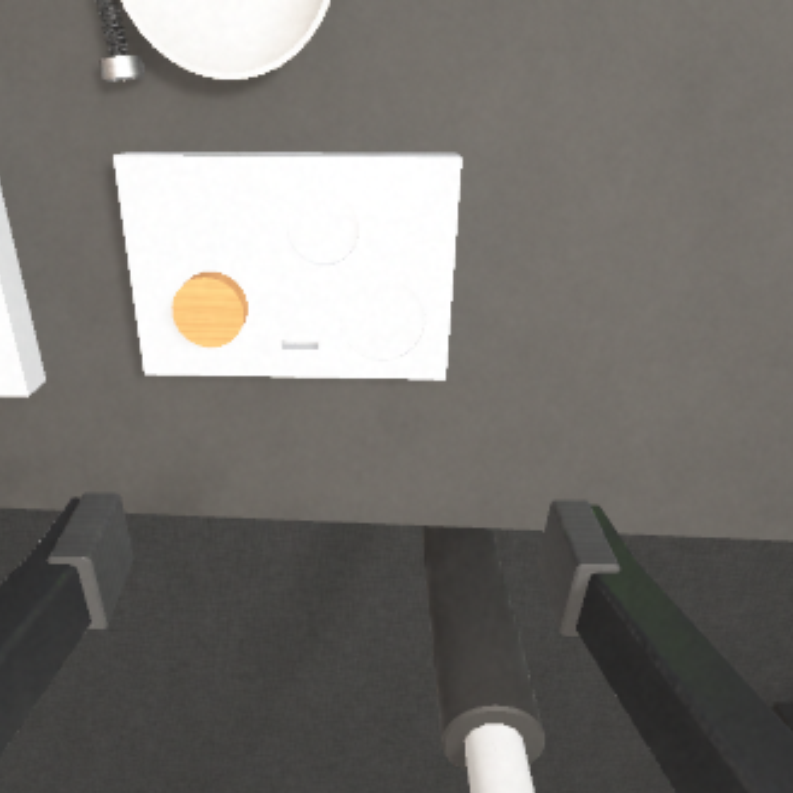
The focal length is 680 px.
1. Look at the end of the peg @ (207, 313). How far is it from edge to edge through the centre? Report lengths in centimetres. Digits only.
4
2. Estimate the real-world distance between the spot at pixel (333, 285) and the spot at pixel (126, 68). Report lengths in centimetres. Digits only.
16
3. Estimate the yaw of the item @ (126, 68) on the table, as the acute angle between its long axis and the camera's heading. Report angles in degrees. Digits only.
2
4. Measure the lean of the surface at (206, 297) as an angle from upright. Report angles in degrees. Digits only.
90
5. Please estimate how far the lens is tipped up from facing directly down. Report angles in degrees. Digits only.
24
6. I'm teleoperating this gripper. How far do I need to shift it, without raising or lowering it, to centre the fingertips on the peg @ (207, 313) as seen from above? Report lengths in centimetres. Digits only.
10
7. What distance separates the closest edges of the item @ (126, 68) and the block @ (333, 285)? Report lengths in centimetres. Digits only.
4
